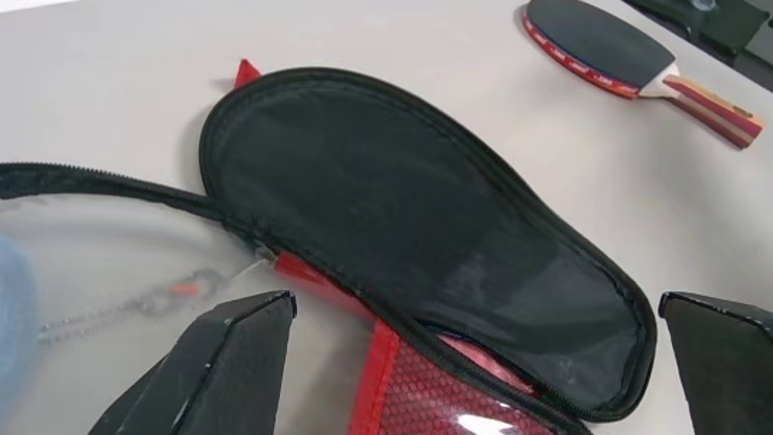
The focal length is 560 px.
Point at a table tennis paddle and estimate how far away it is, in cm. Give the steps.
Pixel: (613, 54)
Edge pixels: (525, 10), (762, 129)
Size in pixels = sqrt((762 - 525)^2 + (129 - 10)^2) = 265 px
Real size: about 23.4 cm
Distance from the camera = focal length * real size / size in pixels = 560 * 23.4 / 265 = 49.4 cm
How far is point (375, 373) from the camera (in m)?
0.180
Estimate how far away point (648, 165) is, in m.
0.414
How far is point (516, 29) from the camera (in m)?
0.497
